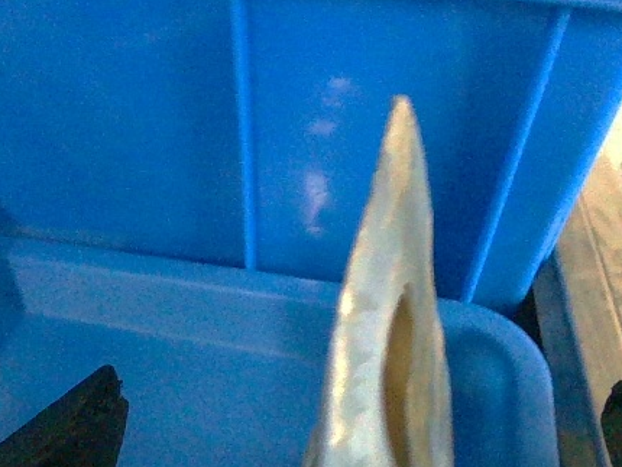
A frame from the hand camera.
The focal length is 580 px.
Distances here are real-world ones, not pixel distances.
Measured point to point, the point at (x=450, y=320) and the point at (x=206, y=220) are 11 cm apart.
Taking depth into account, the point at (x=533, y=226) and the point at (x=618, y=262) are 9 cm apart.
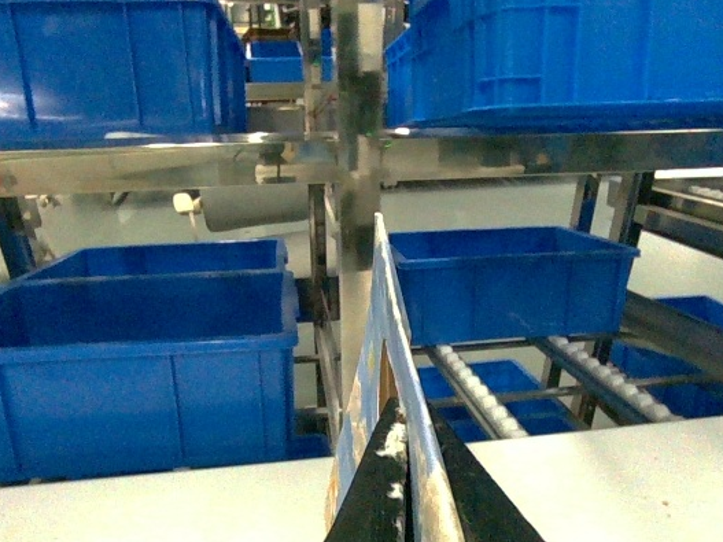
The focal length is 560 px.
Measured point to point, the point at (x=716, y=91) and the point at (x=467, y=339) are 65 cm apart.
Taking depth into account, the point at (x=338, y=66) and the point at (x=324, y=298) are 79 cm apart.
